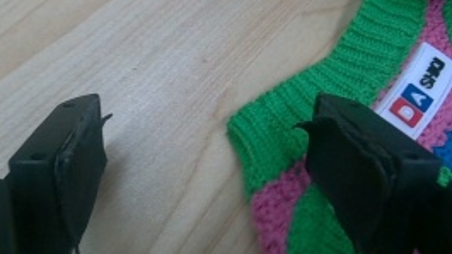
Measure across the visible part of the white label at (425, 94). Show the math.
Actual span ≈ 1.5 cm
Opposite edges: (400, 76), (440, 105)
Span in pixels = √((440 - 400)² + (105 - 76)²) = 49 px
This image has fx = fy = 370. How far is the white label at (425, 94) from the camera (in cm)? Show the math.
Distance from the camera = focal length · actual span / span in pixels = 370 · 1.5 / 49 = 11.3 cm
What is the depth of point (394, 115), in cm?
11.2
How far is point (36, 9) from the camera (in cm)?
13.1
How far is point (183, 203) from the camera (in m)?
0.107
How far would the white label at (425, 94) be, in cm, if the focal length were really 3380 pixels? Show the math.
Distance from the camera = focal length · actual span / span in pixels = 3380 · 1.5 / 49 = 103.5 cm
